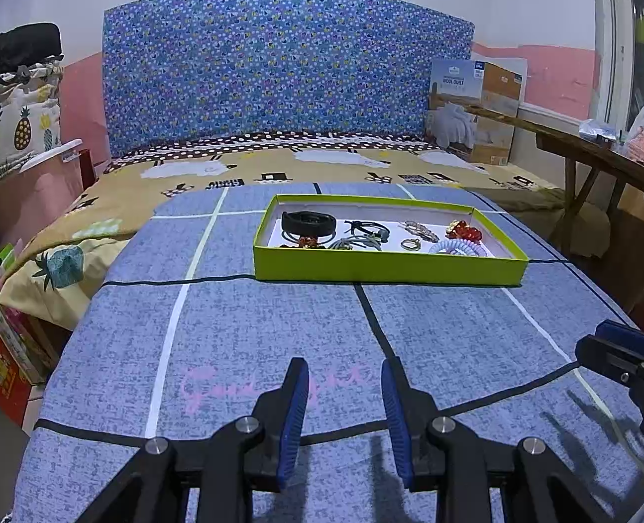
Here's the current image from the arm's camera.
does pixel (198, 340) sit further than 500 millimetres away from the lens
no
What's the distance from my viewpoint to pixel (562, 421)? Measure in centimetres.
13.7 centimetres
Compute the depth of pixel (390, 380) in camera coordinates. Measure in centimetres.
10.0 centimetres
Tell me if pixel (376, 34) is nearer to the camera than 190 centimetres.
yes
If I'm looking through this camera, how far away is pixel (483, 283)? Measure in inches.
11.0 inches
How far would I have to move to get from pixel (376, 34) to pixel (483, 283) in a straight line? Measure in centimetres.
152.2 centimetres
